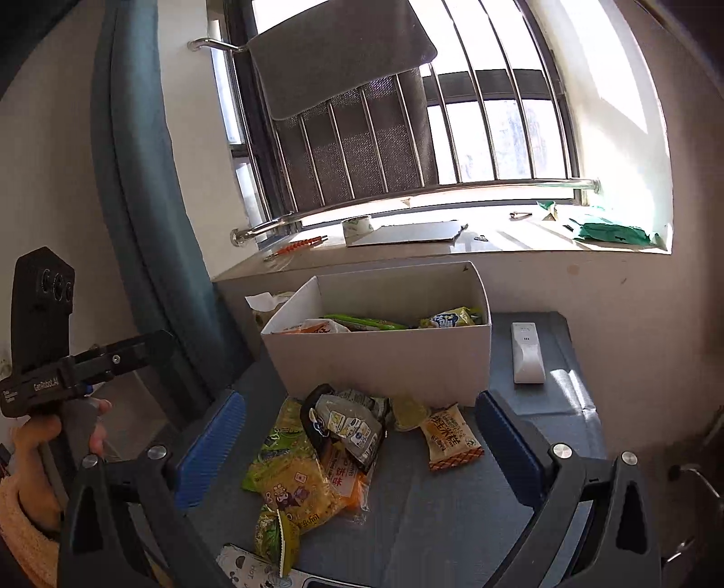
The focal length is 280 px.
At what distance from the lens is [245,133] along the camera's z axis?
0.896 m

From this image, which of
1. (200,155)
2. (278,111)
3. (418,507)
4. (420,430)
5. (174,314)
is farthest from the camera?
(278,111)

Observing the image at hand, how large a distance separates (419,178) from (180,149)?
0.788m

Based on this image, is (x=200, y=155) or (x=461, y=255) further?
(x=200, y=155)

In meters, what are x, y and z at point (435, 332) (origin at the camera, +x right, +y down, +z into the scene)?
(0.081, 0.020, 0.277)

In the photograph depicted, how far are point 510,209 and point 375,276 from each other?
0.622 meters

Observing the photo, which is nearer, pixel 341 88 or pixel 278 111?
pixel 341 88

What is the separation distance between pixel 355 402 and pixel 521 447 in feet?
0.771

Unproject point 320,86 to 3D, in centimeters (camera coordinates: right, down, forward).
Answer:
(-12.7, -78.7, 72.8)

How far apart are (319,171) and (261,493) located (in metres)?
1.010

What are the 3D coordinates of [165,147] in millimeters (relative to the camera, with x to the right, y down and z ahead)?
(-522, -452, 525)

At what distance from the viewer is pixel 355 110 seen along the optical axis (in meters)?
0.773

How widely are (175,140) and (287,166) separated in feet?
1.535

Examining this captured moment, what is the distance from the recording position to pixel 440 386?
1.015 feet

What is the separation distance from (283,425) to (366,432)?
0.419 ft

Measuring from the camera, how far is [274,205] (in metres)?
1.096

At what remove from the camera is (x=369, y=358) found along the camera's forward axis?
1.037 feet

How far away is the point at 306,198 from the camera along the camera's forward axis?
1.020 m

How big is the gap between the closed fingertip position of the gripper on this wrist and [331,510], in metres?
0.170

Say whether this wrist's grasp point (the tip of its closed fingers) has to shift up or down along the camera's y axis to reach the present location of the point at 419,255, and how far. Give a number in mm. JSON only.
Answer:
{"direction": "up", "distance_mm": 145}

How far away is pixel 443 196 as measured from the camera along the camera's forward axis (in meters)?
0.853

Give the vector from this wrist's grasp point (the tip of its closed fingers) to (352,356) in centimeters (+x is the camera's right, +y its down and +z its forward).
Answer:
(-0.6, 1.4, 19.2)

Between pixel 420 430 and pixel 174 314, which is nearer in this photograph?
pixel 420 430

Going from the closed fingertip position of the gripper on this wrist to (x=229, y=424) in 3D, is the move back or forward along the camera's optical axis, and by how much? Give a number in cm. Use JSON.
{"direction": "back", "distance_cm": 3.7}

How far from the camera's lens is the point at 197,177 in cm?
71.4

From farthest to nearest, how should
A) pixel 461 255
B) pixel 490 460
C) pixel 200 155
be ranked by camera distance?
pixel 200 155
pixel 461 255
pixel 490 460

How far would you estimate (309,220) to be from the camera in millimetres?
1193
